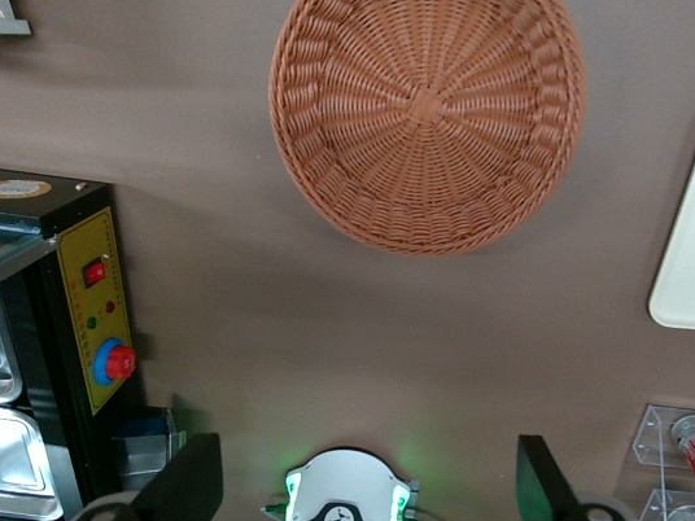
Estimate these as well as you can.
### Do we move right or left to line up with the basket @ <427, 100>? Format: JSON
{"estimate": "right"}

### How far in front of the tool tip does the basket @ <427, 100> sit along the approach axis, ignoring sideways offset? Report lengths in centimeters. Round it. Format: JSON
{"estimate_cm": 38}

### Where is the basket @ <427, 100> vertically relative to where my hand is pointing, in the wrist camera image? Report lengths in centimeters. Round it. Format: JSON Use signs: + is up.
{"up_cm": 18}

